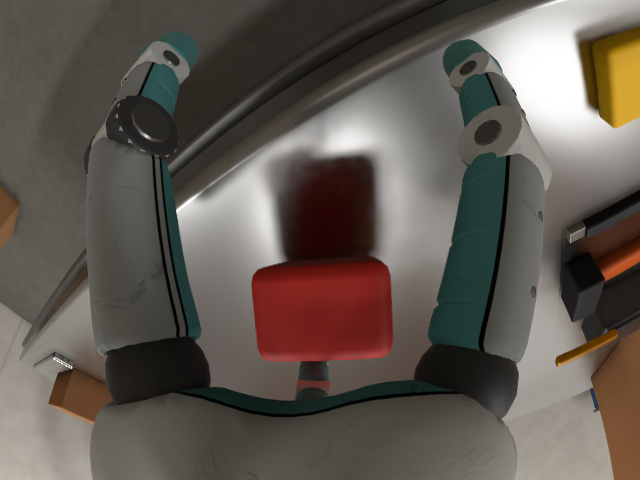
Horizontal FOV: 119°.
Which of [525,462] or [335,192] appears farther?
[525,462]

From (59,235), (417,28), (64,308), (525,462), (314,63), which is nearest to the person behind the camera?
(417,28)

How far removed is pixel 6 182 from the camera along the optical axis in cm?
110.9

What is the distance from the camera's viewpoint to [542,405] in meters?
0.813

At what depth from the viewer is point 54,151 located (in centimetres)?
101.8

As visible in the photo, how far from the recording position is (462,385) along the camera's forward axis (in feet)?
0.126

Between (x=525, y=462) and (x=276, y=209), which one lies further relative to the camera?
(x=525, y=462)

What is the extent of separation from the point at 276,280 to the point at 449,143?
0.113m

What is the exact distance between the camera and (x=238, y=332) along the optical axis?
299 millimetres

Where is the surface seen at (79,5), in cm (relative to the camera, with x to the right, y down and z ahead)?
(-83.2, -81.2, 60.2)

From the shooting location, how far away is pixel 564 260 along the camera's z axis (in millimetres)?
213

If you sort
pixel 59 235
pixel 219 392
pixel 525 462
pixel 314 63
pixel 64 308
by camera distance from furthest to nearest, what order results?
pixel 525 462 > pixel 59 235 > pixel 64 308 > pixel 314 63 > pixel 219 392

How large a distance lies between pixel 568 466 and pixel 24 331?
6.950 meters

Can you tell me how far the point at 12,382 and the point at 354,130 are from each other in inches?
180.14

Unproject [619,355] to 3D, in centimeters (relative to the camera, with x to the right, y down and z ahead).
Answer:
(63.4, 24.5, 39.5)

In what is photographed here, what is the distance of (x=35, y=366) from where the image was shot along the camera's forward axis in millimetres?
592

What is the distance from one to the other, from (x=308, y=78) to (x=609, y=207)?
0.244 metres

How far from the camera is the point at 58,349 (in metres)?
0.443

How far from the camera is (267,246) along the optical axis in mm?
204

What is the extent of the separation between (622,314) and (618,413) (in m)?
0.530

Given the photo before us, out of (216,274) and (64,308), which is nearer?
(216,274)

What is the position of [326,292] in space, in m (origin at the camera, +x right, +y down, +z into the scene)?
(0.003, 0.024, 0.142)

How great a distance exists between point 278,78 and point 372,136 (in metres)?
0.082
